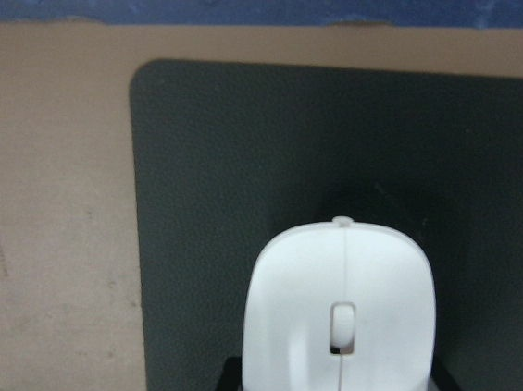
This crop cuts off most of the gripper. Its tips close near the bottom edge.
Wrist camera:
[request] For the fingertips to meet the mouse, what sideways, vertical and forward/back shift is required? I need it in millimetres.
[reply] right by 1, up by 28, back by 27
